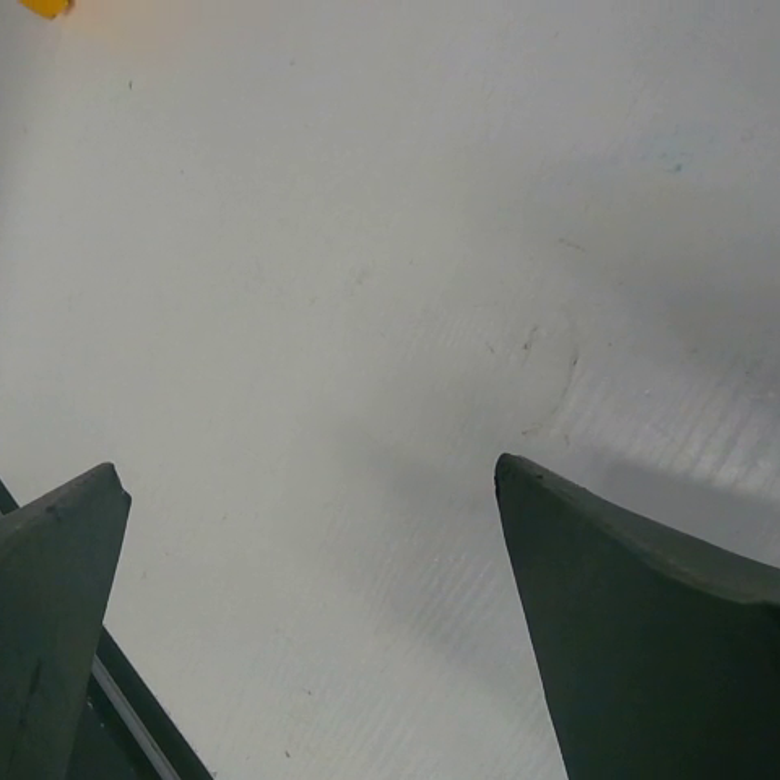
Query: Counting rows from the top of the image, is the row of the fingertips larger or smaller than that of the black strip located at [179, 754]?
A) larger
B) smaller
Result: B)
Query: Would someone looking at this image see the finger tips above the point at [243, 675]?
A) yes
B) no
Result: A)
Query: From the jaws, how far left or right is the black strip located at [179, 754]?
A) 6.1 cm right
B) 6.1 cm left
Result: B)
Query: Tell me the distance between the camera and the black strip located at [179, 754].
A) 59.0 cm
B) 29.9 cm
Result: B)
